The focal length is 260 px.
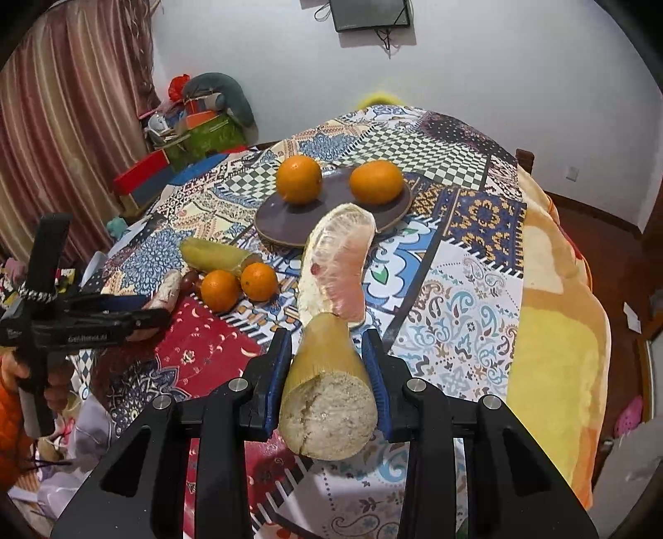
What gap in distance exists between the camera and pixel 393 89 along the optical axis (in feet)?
3.603

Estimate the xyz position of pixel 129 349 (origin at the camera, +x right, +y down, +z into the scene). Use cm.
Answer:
(-18.9, 7.2, 19.0)

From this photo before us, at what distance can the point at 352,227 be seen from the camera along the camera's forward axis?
0.717 feet

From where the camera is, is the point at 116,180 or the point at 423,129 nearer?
the point at 423,129

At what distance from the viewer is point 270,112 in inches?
56.68

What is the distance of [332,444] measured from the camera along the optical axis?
0.241ft

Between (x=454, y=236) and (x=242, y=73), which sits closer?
(x=454, y=236)

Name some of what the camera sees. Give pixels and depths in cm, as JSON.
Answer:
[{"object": "cane", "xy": [330, 390], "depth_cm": 7.8}]

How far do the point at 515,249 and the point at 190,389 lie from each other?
13.27 inches

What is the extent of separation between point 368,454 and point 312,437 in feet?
0.220

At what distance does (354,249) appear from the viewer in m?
0.210

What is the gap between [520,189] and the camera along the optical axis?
33.6 centimetres

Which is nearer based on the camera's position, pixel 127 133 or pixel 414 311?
pixel 414 311

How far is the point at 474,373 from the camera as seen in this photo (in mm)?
148

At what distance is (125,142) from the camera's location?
1.201m

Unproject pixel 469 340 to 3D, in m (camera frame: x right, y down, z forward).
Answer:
(0.109, 0.049, 0.165)

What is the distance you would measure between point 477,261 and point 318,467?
21.8 centimetres

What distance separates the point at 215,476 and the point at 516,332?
0.734 ft
